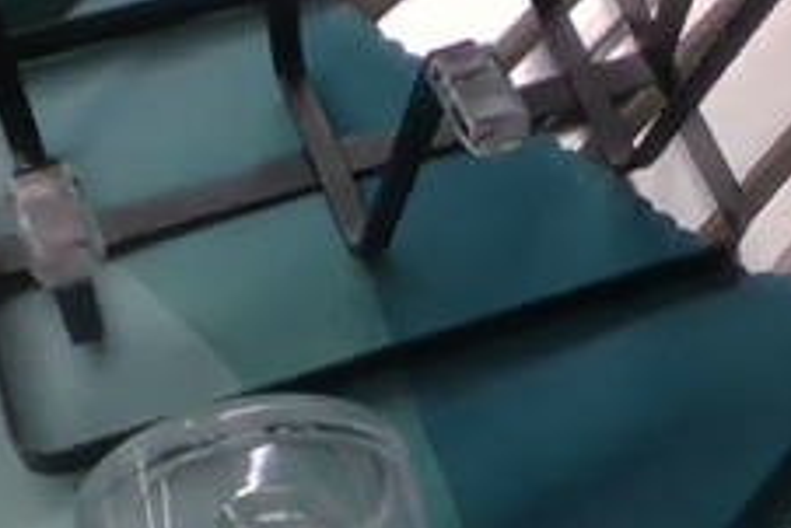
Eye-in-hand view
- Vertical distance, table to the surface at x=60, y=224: 14.4 cm
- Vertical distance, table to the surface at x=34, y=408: 0.0 cm
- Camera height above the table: 38.1 cm
